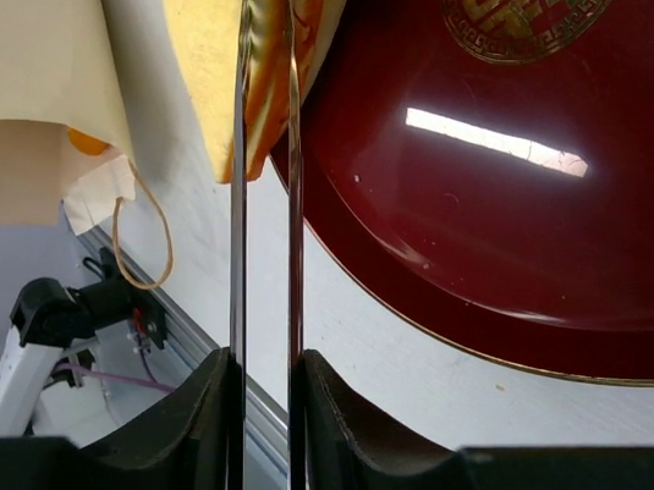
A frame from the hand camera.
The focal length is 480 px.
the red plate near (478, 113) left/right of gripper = right
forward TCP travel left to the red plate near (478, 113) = 3.8 in
